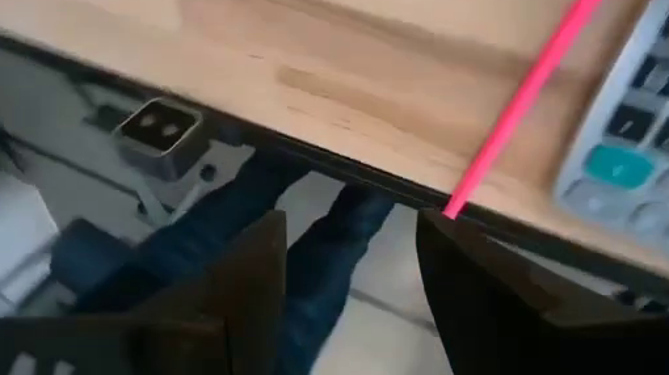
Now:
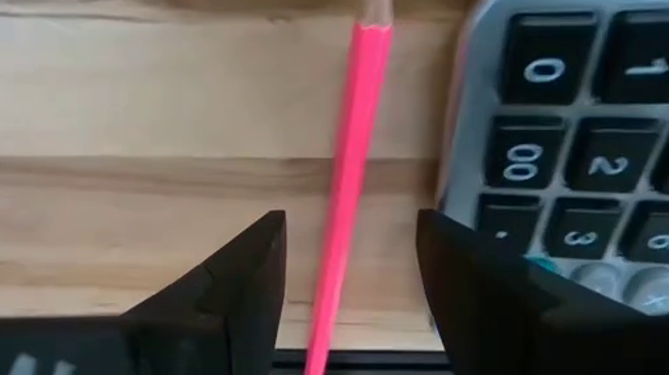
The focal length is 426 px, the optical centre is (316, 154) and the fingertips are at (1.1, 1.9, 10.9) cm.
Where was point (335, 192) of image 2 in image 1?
[526, 84]
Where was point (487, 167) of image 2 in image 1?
[631, 83]
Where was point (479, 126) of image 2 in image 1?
[635, 57]
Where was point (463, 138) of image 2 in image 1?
[622, 63]
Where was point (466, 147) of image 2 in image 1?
[622, 69]
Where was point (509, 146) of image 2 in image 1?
[650, 71]
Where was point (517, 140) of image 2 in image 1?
[657, 68]
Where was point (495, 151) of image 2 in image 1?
[640, 74]
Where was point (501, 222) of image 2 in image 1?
[631, 115]
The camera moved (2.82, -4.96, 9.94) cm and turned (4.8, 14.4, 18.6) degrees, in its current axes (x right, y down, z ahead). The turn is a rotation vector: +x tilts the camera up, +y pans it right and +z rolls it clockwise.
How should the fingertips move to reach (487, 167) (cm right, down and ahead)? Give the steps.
Same point in image 1: (631, 83)
Lens distortion: small
Without the rotation = (631, 83) rotated by (-4.8, -14.4, -18.6) degrees = (460, 58)
Disparity in y = 58 - 167 = -109 px
Pixels from centre = 58 - 154 = -96 px
Depth = (focal length * move down - pixels from centre * move ahead) / disparity = (426 * (-4.96) - (-96) * 9.94) / (-109) = (-2112.96 - (-954.24)) / (-109) = -1158.72 / (-109) = 10.6 cm
Right of the camera = (x - centre x) * depth / focal length = (487 - 316) * 10.6 / 426 = 4.3 cm
Down from the camera = (y - centre y) * depth / focal length = (167 - 154) * 10.6 / 426 = 0.3 cm
Offset = (right, down, depth) - fingertips = (4.3, 0.3, 10.6) - (1.1, 1.9, 10.9) = (3.2, -1.6, -0.3) cm
Is that point where the fingertips would close? maybe
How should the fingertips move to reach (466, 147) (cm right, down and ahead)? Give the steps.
Same point in image 1: (622, 69)
Lens distortion: small
Without the rotation = (622, 69) rotated by (-4.8, -14.4, -18.6) degrees = (449, 49)
Disparity in y = 49 - 147 = -98 px
Pixels from centre = 49 - 154 = -105 px
Depth = (focal length * move down - pixels from centre * move ahead) / disparity = (426 * (-4.96) - (-105) * 9.94) / (-98) = (-2112.96 - (-1043.7)) / (-98) = -1069.26 / (-98) = 10.9 cm
Right of the camera = (x - centre x) * depth / focal length = (466 - 316) * 10.9 / 426 = 3.8 cm
Down from the camera = (y - centre y) * depth / focal length = (147 - 154) * 10.9 / 426 = -0.2 cm
Offset = (right, down, depth) - fingertips = (3.8, -0.2, 10.9) - (1.1, 1.9, 10.9) = (2.7, -2.1, 0.0) cm
Is that point where the fingertips would close? no
